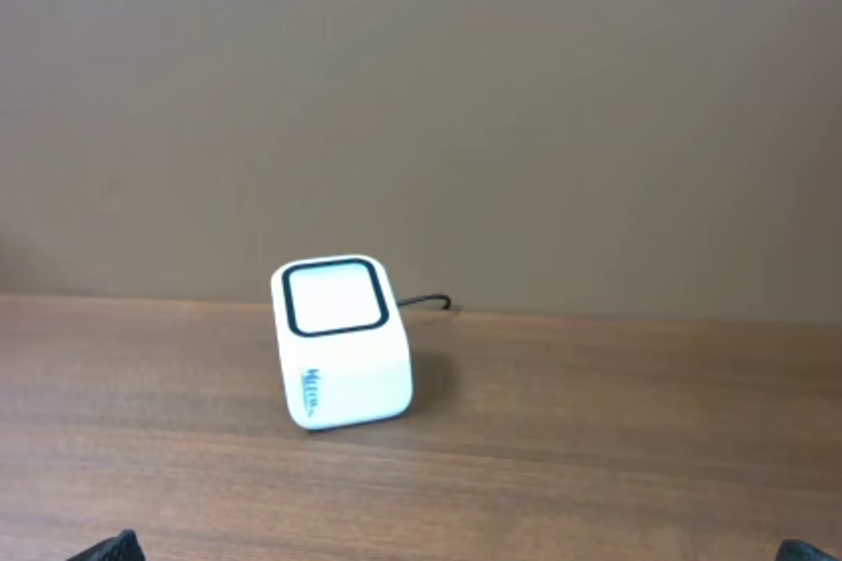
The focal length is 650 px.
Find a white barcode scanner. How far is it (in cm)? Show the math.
Position in the image: (340, 332)
Edges: (280, 349), (403, 331)
Size in the image = √((403 - 280)² + (349 - 331)²) = 124 px
Actual size ≈ 8.6 cm
Depth = focal length × actual size / size in the image = 650 × 8.6 / 124 = 45.1 cm
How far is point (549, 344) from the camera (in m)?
0.574
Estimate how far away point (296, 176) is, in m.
0.613
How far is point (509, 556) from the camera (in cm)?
35.0
